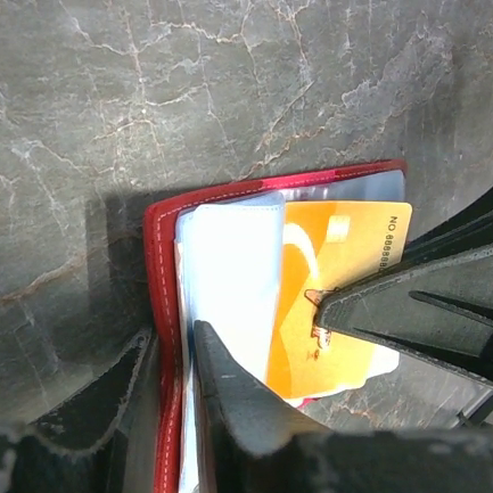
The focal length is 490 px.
- To push the orange credit card @ <344, 236> off the nearer of the photo's left and right edges, which side of it do I poke, left or right?
- Left
- Which side should I shove the red cover @ <163, 211> from, left or right, so it slides out of the frame across the more distant side edge?
- Left
- Cropping away the half of the image without the part of the red cover @ <163, 211>, which half would be kept, right or left?
- Left
- Pushing the orange credit card @ <344, 236> from its right side in the image, would it travel toward the middle or the edge of the photo?
- The middle
